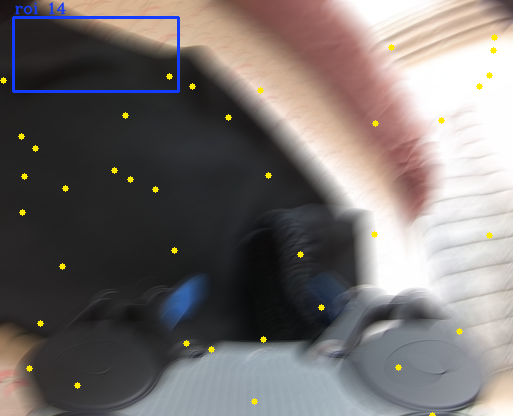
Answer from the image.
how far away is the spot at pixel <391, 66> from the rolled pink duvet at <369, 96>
18.9 cm.
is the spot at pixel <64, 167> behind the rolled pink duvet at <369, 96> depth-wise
Nope.
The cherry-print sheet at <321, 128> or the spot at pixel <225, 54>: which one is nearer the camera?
The spot at pixel <225, 54>.
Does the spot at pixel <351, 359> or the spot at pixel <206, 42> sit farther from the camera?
The spot at pixel <206, 42>.
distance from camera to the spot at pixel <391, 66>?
51.6 cm.
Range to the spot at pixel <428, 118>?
127.5 cm.
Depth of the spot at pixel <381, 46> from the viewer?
159.0 cm.
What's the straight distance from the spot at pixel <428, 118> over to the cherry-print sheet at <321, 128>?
152.8 cm.
